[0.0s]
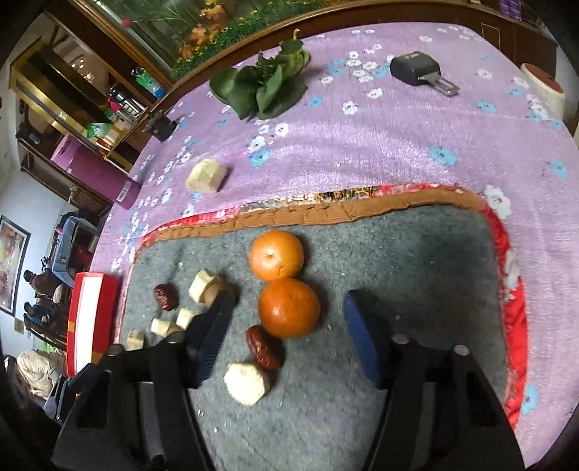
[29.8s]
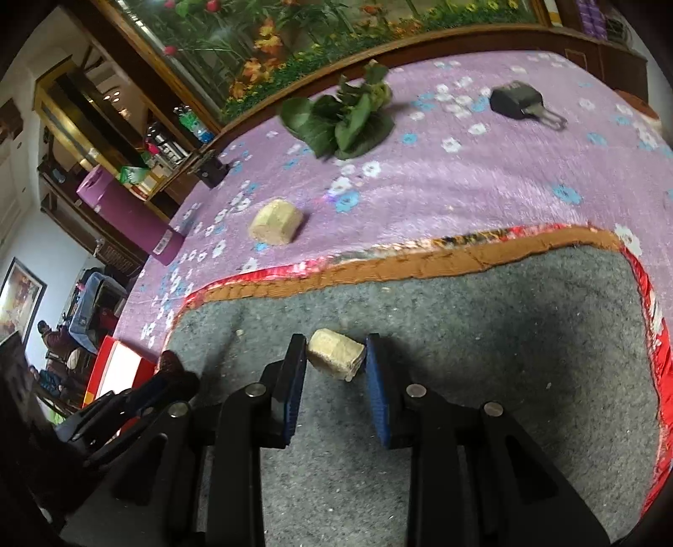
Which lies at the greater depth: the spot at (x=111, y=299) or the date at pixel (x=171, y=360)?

spot at (x=111, y=299)

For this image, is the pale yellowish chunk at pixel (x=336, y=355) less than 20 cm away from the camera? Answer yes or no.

yes

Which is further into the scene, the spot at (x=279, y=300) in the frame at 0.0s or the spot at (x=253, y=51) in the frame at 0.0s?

spot at (x=253, y=51) in the frame at 0.0s

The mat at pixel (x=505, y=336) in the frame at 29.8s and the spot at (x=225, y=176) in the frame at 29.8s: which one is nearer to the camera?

mat at pixel (x=505, y=336) in the frame at 29.8s

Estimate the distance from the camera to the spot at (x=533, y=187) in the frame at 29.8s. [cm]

13.0

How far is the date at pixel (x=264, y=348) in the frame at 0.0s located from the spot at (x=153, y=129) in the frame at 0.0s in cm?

53.6

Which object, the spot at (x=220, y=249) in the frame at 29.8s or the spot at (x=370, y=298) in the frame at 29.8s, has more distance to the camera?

spot at (x=220, y=249) in the frame at 29.8s

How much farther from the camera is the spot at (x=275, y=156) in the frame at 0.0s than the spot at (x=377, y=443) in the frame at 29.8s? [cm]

11.0

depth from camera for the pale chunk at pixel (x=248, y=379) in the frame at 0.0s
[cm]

11.8

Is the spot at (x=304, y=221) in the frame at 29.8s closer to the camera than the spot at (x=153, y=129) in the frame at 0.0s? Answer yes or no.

yes

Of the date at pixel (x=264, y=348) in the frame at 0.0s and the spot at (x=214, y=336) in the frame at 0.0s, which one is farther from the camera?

date at pixel (x=264, y=348) in the frame at 0.0s

